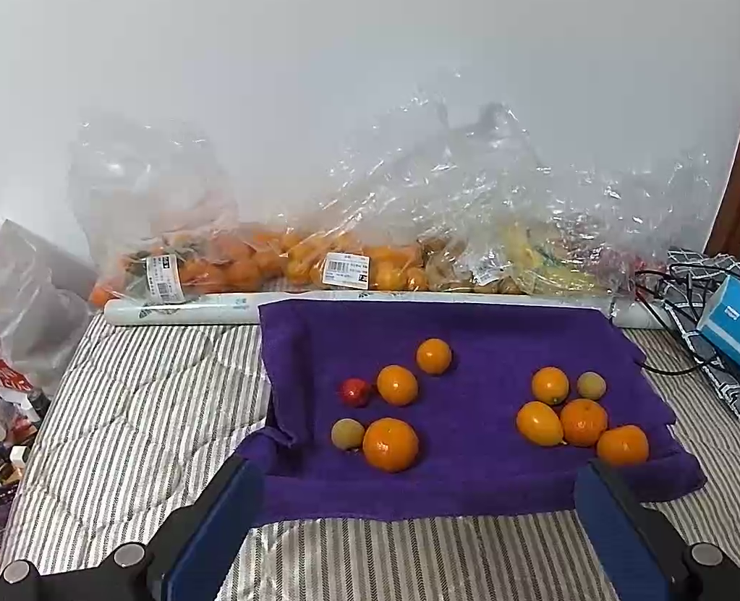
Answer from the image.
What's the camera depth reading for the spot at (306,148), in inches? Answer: 20.4 in
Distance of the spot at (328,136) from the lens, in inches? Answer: 20.2 in
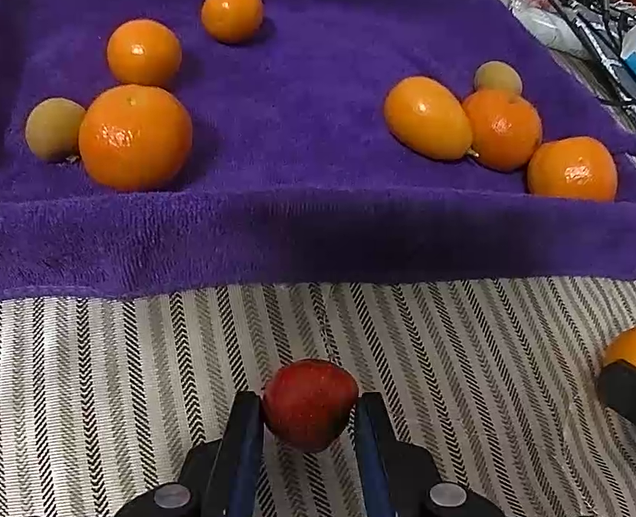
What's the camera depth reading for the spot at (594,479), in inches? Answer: 5.7 in
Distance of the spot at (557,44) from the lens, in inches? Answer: 13.7 in
